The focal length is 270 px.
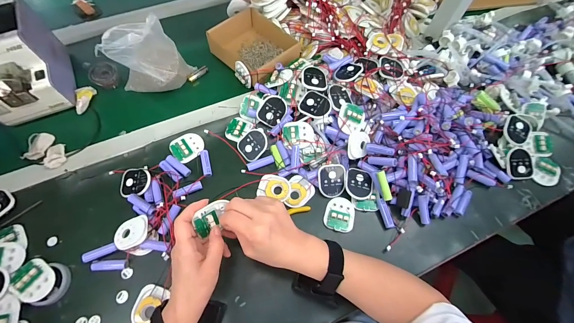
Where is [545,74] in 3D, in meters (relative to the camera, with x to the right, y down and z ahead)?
(0.520, -0.174, 0.549)

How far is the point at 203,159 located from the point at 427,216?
1.311ft

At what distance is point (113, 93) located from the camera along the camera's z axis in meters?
0.582

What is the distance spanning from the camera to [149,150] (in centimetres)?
50.3

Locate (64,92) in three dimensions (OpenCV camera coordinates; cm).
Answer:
(-42.4, -13.1, 51.9)

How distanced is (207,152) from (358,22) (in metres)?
0.426

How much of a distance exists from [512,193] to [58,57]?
35.49 inches

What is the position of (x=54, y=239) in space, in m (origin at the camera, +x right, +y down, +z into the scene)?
(-0.373, 0.125, 0.438)

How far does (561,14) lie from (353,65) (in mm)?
539

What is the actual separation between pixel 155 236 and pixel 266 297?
202 mm

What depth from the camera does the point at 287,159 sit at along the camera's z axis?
1.637ft

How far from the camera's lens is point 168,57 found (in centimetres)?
50.4

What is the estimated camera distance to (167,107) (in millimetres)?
645

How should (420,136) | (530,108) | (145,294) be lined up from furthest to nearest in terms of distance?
(530,108)
(420,136)
(145,294)

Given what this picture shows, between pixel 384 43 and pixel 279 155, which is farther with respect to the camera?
pixel 384 43

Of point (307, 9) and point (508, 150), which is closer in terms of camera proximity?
point (508, 150)

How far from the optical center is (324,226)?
0.456m

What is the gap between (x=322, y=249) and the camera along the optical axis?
366 mm

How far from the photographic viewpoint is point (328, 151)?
49.4 cm

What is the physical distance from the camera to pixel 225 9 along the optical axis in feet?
2.101

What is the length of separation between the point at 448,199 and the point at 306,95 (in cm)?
30.6

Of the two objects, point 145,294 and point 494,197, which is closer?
point 145,294

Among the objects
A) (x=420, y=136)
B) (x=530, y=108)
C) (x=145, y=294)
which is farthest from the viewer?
(x=530, y=108)
